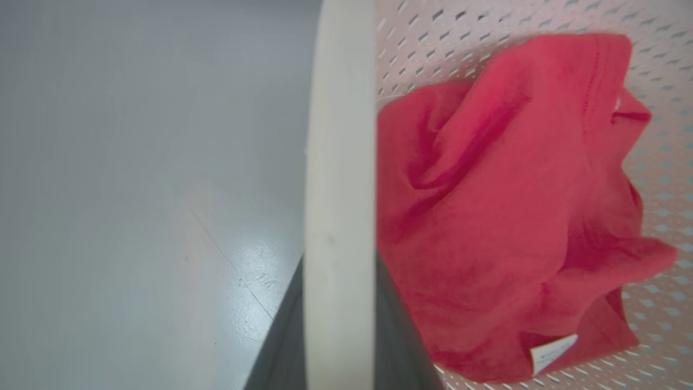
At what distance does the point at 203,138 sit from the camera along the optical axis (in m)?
0.170

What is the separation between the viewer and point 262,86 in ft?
0.566

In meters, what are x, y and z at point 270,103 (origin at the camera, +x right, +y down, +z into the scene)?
(-0.049, -0.055, 0.172)

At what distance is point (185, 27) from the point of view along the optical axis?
0.167m

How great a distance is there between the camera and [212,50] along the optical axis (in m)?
0.172

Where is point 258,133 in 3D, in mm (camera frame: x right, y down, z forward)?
(-56, -36, 171)

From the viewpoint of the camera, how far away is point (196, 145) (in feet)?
0.554

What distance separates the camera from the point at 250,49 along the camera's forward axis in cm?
17.1

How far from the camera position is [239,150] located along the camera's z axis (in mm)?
170

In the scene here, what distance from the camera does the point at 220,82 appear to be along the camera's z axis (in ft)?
0.568

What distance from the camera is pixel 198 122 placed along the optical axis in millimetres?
170
